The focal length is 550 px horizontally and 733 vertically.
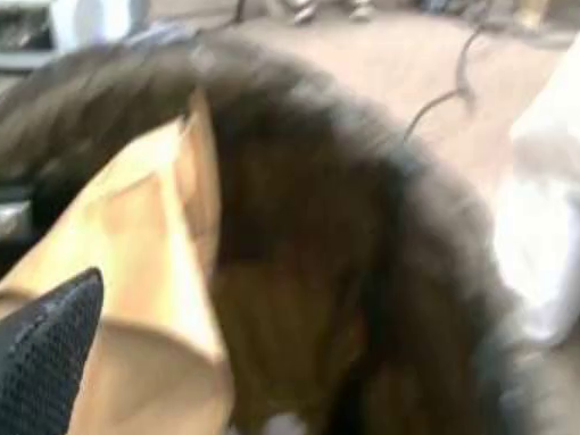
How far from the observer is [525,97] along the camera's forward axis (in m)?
1.552

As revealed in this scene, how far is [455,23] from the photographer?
2013mm

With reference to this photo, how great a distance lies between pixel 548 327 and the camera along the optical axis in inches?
32.64

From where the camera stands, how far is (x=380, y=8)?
7.002 feet

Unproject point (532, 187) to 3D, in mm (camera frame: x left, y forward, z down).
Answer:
(-369, 838, -33)

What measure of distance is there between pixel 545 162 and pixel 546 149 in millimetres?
17

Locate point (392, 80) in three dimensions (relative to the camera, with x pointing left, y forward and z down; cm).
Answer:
(-30.3, 164.9, -29.9)

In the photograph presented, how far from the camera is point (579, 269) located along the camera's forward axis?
2.622ft

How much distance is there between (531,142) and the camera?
2.739 ft

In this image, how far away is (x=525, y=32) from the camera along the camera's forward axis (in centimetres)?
192.6

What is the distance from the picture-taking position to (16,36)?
5.459ft

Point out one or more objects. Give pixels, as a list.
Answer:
- crumpled brown paper bag (125, 348)
